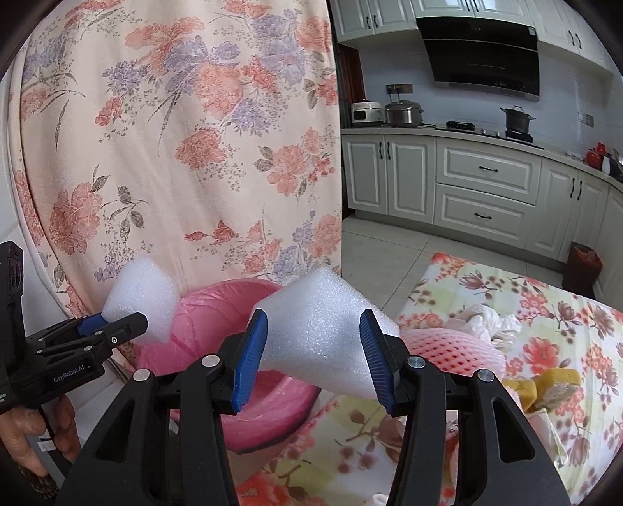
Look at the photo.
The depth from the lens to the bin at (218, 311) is thirty-seven centimetres.
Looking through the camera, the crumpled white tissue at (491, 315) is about twenty-four centimetres away.
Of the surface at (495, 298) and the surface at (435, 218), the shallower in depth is the surface at (495, 298).
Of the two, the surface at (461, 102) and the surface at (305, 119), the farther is the surface at (461, 102).
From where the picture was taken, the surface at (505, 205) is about one hundred fourteen centimetres away.
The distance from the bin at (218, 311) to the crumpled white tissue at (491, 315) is forty-one centimetres.
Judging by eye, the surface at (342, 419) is twenty-three centimetres from the camera.
